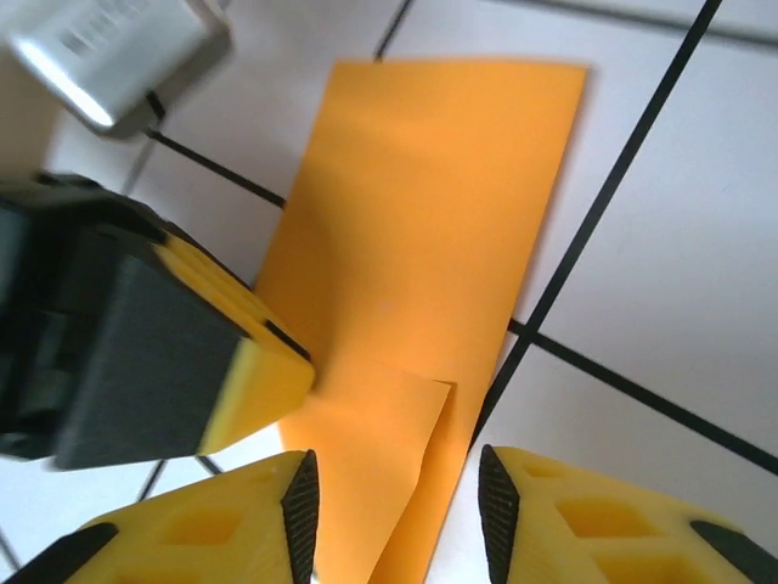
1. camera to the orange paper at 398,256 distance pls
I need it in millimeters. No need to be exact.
163mm
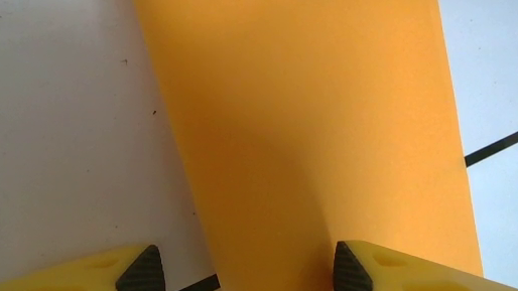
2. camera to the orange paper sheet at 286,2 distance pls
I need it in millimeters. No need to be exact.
99mm
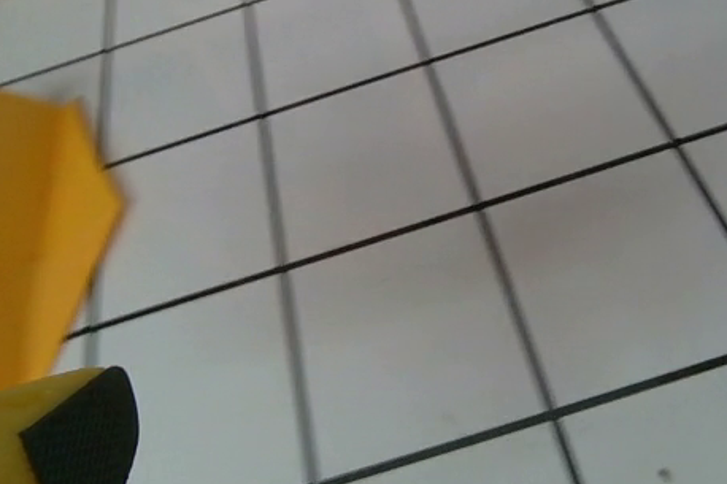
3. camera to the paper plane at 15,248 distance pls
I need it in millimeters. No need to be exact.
326mm
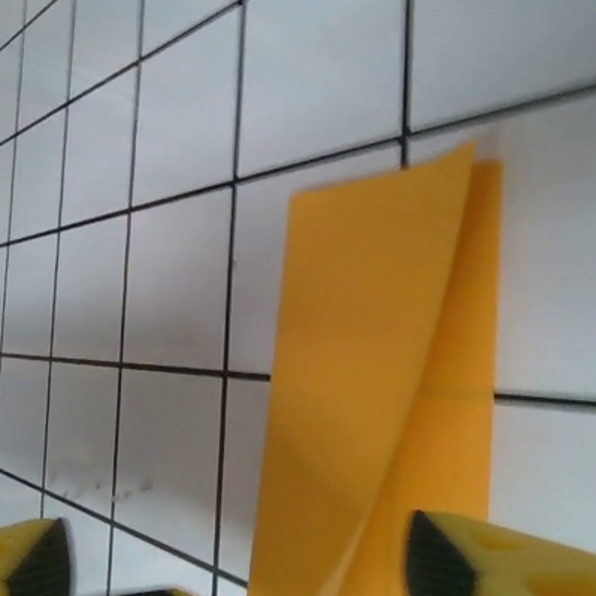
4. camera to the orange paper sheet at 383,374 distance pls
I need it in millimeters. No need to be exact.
235mm
